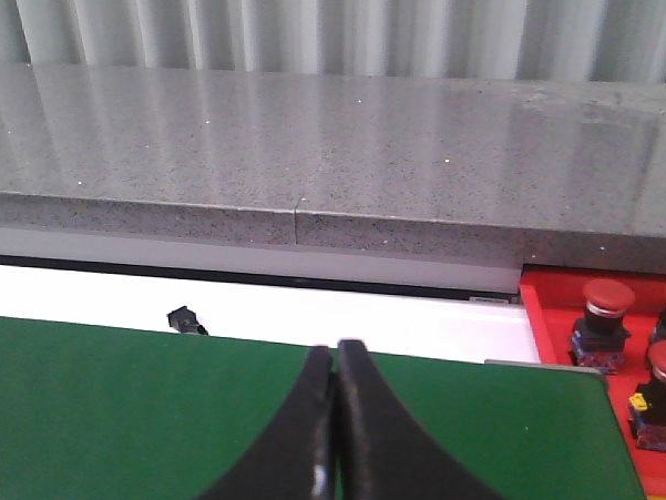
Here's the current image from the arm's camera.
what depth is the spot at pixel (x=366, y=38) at Roughly 96.2 centimeters.
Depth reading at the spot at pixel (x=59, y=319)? Roughly 54.4 centimeters.
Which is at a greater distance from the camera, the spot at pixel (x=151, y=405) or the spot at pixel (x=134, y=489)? The spot at pixel (x=151, y=405).
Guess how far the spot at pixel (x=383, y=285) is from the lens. Roughly 57.7 centimeters.
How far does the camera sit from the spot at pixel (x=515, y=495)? Roughly 29.4 centimeters.
